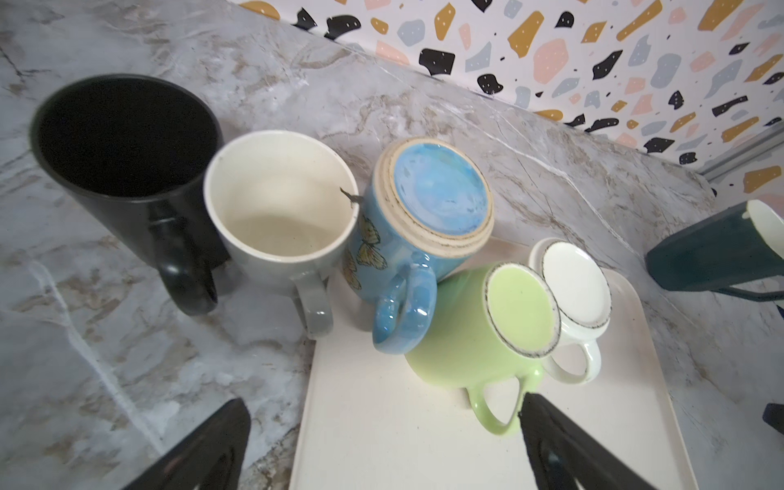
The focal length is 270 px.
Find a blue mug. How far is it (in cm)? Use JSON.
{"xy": [426, 211], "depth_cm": 15.6}
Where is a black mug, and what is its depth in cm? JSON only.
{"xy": [126, 138], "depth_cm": 16.4}
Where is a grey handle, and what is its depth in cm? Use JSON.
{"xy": [311, 290], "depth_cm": 14.9}
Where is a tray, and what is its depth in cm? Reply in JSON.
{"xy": [390, 431], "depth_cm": 21.0}
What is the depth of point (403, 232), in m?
0.152
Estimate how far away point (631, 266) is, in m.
0.388
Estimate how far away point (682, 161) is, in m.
0.596
